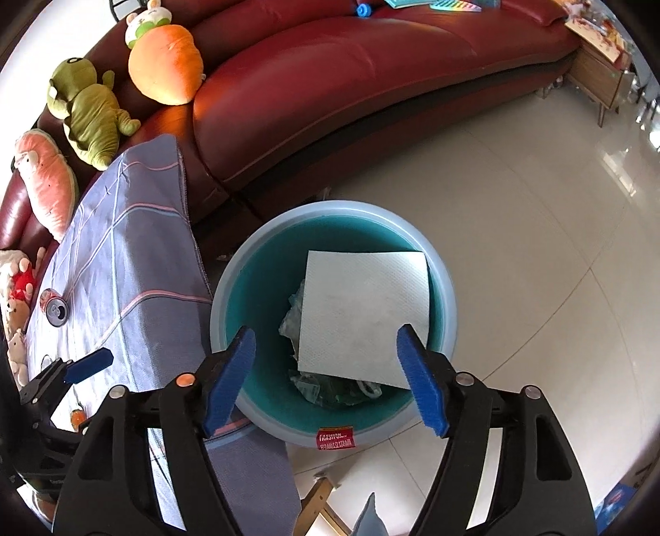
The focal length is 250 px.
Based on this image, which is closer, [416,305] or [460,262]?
[416,305]

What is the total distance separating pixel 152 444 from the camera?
0.144 metres

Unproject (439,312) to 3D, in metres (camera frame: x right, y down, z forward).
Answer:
(0.097, 0.040, 0.200)

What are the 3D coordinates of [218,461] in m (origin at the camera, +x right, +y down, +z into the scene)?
(-0.085, 0.154, 0.142)

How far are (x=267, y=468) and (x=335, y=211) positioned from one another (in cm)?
25.0

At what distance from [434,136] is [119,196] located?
922 mm

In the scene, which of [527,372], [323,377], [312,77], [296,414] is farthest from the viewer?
[527,372]

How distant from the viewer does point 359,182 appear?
764mm

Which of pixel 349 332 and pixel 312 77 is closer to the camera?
pixel 349 332

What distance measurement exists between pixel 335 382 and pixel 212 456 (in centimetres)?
15.6

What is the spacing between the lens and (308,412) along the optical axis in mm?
233

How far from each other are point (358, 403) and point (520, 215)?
0.720 meters

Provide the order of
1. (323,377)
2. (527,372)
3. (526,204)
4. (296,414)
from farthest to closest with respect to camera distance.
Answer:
(526,204) → (527,372) → (323,377) → (296,414)

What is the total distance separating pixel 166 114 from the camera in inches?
22.27

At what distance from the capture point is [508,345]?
0.496 m

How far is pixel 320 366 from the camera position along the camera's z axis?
254 mm

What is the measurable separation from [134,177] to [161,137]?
14.7cm

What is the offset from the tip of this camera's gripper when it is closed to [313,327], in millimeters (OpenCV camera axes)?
(-15, 28, 132)

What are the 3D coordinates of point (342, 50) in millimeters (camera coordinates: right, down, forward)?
(34, -463, 396)

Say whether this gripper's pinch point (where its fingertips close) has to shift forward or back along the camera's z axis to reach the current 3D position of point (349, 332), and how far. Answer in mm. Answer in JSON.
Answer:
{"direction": "forward", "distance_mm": 121}

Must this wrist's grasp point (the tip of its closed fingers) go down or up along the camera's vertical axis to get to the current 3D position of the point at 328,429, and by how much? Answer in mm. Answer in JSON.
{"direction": "down", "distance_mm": 107}

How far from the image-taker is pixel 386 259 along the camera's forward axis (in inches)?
9.56

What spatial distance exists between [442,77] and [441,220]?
394 millimetres

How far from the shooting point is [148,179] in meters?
0.331

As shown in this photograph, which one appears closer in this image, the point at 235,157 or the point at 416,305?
the point at 416,305

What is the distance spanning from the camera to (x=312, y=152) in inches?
20.21

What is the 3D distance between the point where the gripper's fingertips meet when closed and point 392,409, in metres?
0.119
